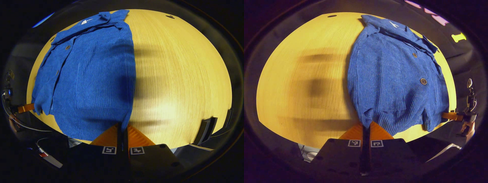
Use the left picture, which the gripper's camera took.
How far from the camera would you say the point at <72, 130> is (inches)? 5.5
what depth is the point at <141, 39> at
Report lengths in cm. 16.3
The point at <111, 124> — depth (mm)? 130
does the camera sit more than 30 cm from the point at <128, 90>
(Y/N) N.
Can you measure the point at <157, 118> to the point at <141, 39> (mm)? 209
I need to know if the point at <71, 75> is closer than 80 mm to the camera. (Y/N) N.
